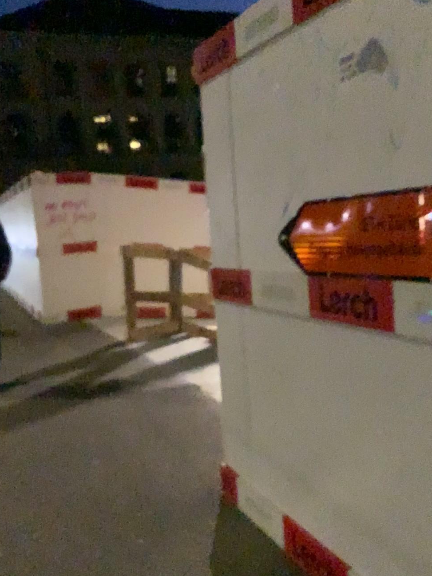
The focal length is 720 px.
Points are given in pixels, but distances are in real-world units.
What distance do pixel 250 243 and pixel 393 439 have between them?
1.11 m

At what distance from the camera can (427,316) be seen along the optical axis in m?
1.86

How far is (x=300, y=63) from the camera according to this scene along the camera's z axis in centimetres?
236

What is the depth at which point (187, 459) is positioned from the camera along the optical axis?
13.1 feet

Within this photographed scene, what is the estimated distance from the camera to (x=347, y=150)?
214 cm

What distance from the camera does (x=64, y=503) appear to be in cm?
352

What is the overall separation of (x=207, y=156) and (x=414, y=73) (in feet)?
5.29

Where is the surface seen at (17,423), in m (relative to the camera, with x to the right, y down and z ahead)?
(-1.38, 0.94, 5.03)

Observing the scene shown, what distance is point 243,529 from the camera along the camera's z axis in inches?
119

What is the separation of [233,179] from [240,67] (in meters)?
0.47

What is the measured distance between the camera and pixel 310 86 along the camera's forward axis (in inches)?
91.2

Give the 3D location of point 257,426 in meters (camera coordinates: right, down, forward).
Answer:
(0.18, 0.59, 3.04)

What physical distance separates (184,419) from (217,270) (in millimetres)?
1697

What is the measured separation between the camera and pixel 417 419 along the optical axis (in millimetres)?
1958

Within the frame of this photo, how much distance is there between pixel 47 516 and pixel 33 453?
1.02 m

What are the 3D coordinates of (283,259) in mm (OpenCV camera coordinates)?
(254, -105, 2668)

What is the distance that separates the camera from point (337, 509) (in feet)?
8.02
